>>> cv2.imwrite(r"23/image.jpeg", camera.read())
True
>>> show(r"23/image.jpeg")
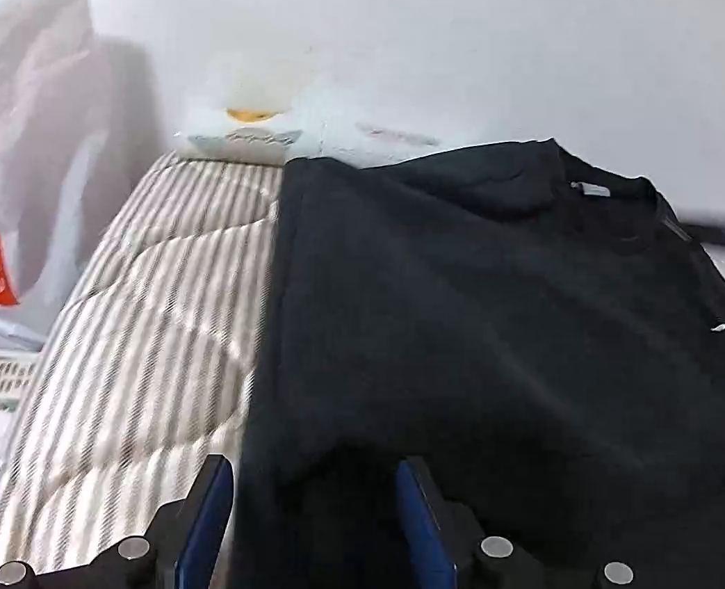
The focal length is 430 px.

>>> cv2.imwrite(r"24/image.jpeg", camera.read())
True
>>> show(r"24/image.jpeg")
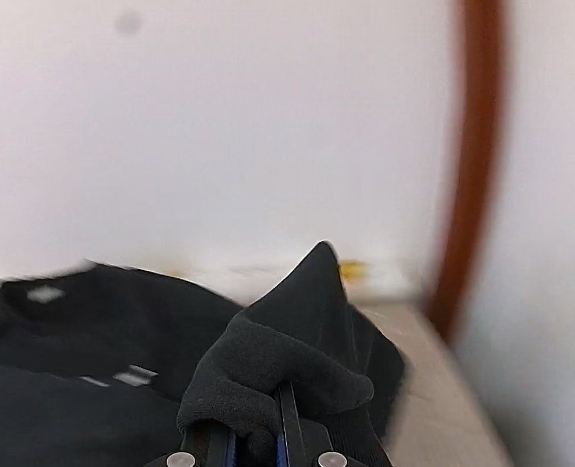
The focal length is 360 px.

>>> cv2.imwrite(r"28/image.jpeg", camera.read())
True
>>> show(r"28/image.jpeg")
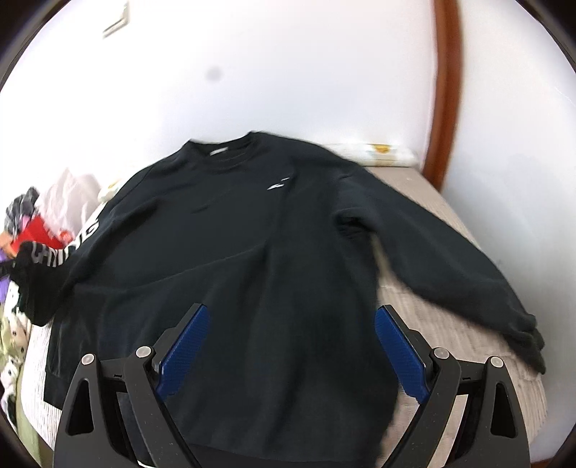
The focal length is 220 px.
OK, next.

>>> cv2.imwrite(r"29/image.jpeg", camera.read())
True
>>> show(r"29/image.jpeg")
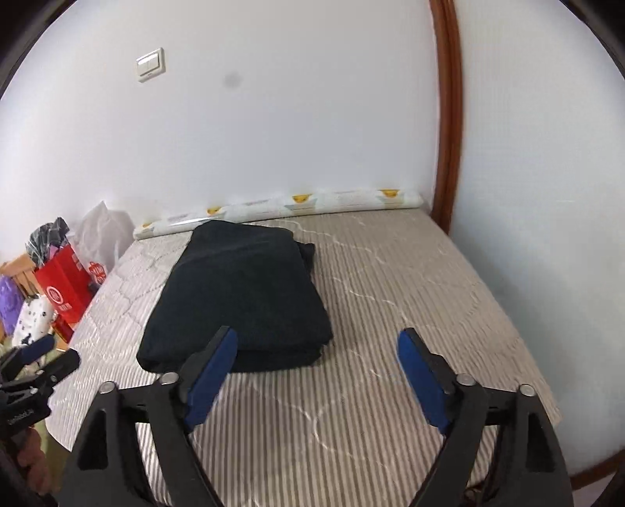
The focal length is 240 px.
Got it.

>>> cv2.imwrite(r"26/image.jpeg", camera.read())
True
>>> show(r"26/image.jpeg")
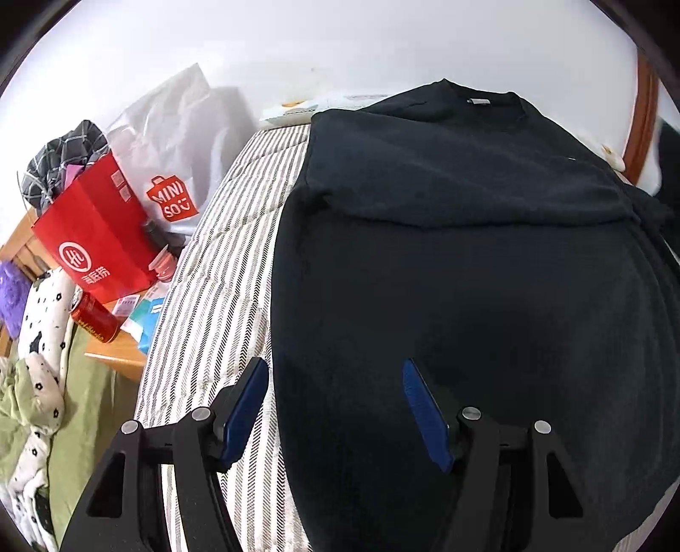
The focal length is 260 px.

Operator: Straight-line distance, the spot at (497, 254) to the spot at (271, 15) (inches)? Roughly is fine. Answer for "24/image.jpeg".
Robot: 17 inches
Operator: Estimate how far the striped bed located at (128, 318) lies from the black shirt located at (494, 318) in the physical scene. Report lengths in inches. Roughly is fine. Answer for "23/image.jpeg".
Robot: 7 inches
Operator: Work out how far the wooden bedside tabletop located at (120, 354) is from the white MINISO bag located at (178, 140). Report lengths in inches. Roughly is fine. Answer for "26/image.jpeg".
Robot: 15 inches
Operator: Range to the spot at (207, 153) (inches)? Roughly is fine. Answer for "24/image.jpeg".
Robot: 16 inches
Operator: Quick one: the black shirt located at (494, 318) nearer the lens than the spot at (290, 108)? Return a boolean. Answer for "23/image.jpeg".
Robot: true
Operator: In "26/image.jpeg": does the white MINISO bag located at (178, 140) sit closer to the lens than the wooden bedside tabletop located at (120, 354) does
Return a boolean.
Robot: true
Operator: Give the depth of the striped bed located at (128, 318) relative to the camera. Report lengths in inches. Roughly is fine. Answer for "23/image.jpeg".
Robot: 7 inches
